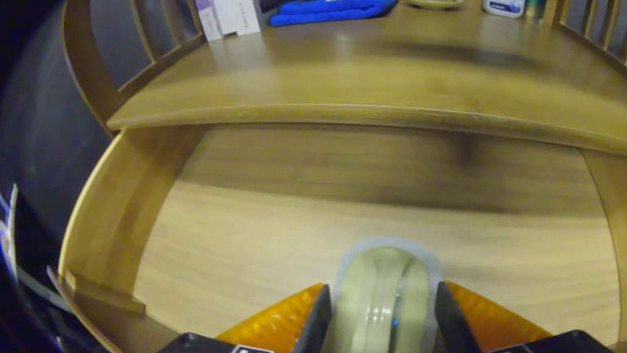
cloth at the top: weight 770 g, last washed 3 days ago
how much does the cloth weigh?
770 g
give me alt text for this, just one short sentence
a gripper holds a pale rounded object over an open wooden drawer.
Tell me how far it is between the spot at (x=391, y=65) and the folded blue cloth at (x=333, y=8).
roughly 17.9 centimeters
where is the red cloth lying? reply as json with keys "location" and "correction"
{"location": "on the wooden surface at the top of the picture", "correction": "the cloth is blue, not red"}
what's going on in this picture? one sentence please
a gripper with orange fingers is holding a pale greenish, rounded object over an open wooden drawer, with a blue cloth and a few other items on the surface above.
At what distance from the camera does the opened drawer at (x=264, y=229) appear?
roughly 22.1 centimeters
